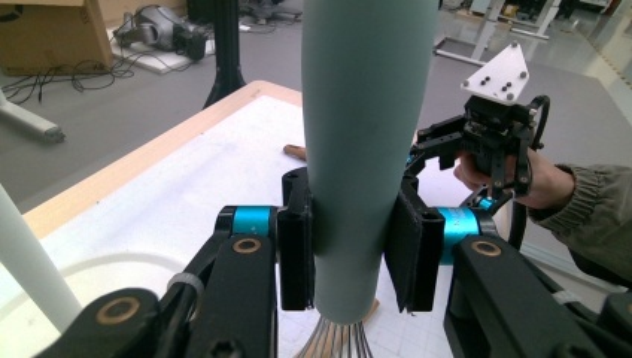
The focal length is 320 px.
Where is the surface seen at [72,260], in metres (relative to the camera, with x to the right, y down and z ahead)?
(-0.266, 0.089, 0.350)

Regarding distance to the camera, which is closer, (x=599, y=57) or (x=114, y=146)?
(x=114, y=146)

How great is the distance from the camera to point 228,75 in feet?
4.753

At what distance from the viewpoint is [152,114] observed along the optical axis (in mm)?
1718

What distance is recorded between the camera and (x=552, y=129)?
219.8 centimetres

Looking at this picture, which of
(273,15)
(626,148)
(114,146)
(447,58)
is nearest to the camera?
(114,146)

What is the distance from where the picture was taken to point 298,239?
7.9cm

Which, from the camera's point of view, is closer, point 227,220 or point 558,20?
point 227,220

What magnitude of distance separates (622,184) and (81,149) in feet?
5.754

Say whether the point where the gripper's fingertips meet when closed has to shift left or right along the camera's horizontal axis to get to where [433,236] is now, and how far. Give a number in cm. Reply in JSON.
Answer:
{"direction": "right", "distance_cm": 1.8}

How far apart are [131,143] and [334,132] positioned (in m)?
1.675

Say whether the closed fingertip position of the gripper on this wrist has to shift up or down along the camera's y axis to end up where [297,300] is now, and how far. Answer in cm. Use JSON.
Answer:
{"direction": "down", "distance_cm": 2.4}

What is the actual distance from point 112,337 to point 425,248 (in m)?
0.063

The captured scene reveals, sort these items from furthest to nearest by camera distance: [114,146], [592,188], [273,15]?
[273,15] → [114,146] → [592,188]

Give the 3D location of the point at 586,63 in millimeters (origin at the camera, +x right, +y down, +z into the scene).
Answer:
(2992, -1275, 3552)

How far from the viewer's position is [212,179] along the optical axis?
47.7 centimetres

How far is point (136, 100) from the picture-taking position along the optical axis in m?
1.799

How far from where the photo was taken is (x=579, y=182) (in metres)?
0.362

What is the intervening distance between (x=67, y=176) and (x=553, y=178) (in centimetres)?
157.3

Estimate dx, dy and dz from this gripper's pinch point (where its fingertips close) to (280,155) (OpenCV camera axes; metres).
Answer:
(-0.068, -0.046, 0.429)

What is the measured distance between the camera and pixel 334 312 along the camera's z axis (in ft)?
0.389

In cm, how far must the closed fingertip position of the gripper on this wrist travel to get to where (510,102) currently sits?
25.0

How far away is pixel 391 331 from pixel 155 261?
0.262m

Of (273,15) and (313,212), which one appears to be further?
(273,15)

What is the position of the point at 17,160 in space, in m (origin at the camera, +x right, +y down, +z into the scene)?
(-1.237, -0.076, 1.329)

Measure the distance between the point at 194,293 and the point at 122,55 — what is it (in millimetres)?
2555

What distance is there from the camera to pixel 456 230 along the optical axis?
0.079m
